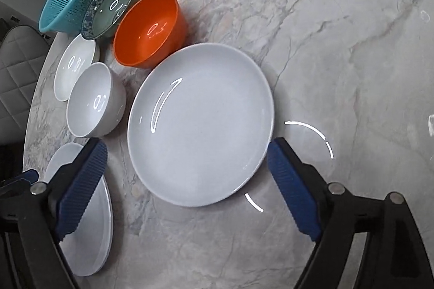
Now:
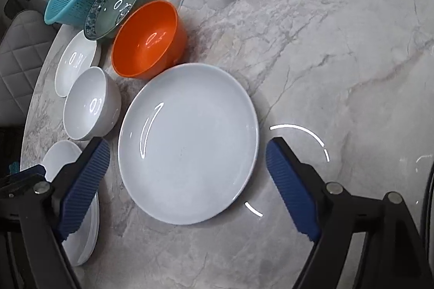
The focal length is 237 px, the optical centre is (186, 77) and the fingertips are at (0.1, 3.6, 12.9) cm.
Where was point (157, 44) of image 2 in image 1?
[158, 35]
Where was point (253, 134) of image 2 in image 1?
[267, 103]
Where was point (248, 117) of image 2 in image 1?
[260, 87]
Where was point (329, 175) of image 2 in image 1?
[346, 132]
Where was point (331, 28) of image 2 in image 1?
out of view
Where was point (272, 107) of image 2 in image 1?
[279, 75]
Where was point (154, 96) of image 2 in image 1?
[160, 82]
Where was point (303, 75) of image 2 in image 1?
[305, 42]
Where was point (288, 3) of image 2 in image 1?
out of view
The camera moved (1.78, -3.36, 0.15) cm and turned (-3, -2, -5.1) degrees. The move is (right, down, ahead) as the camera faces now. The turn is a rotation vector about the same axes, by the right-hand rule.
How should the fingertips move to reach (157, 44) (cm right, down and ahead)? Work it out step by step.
In image 1: (158, 35)
Lens distortion: small
With the camera's turn undone = (158, 35) rotated by (3, 2, 5.1) degrees = (171, 20)
Disparity in y = 20 - 44 = -24 px
Pixels from centre = 20 - 77 = -57 px
Depth = (focal length × move down - pixels from centre × move ahead) / disparity = (237 × (-3.36) - (-57) × 0.15) / (-24) = (-796.32 - (-8.55)) / (-24) = -787.77 / (-24) = 32.8 cm
Right of the camera = (x - centre x) × depth / focal length = (157 - 186) × 32.8 / 237 = -4.0 cm
Down from the camera = (y - centre y) × depth / focal length = (44 - 77) × 32.8 / 237 = -4.6 cm
From the fingertips = (right, down, depth) - fingertips = (-4.0, -4.6, 32.8) - (0.1, 3.6, 12.9) = (-4.1, -8.2, 19.9) cm
Between the fingers? no
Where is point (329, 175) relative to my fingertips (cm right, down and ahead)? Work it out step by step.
In image 1: (346, 132)
Lens distortion: too large to triangulate
Depth ≈ 16.1 cm
Right of the camera ≈ 12.1 cm
Down from the camera ≈ 8.3 cm
From the fingertips = (right, down, depth) - fingertips = (12.1, 8.3, 16.1) - (0.1, 3.6, 12.9) = (12.0, 4.7, 3.2) cm
Between the fingers? no
